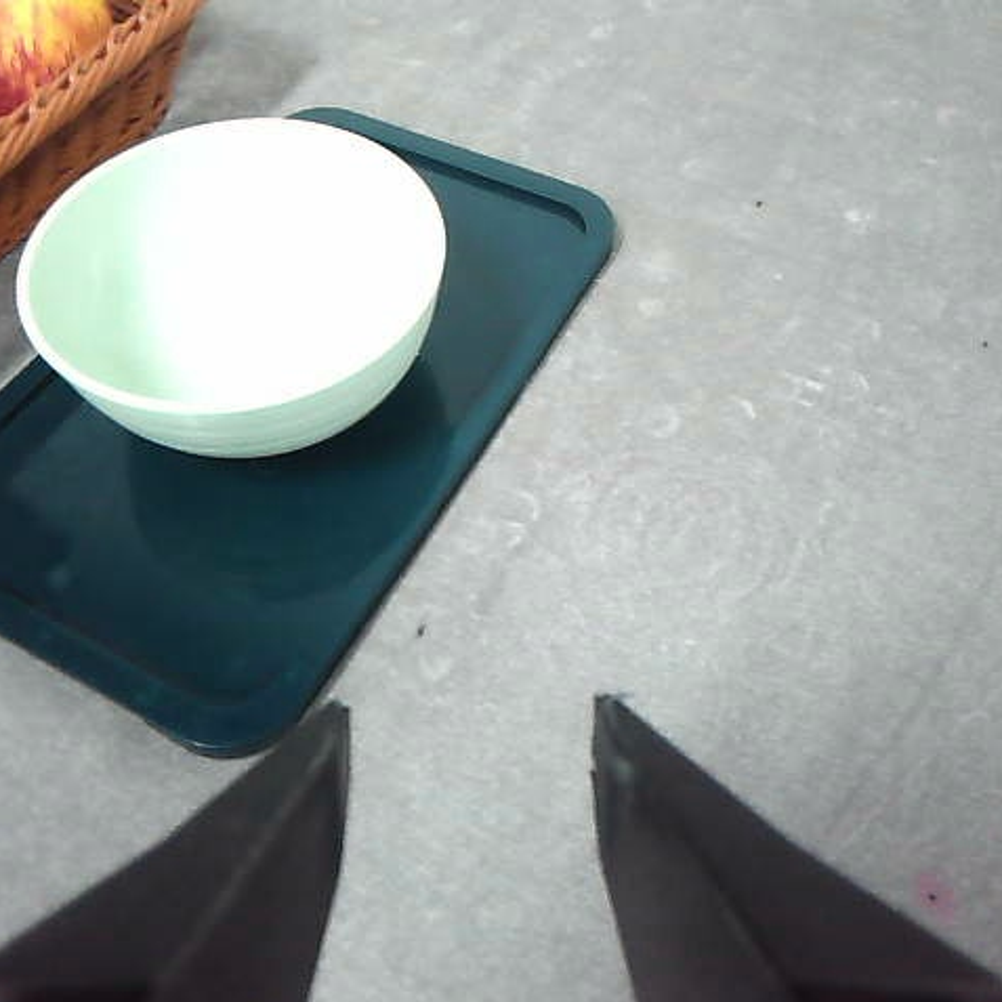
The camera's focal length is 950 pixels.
Prompt: Quick one: the bowl at (232, 284) or the tray at (204, 589), which is farther out from the camera?
Response: bowl

Prompt: Width of the bowl at (232, 284) greater than 7 cm? Reply YES or NO.
Response: YES.

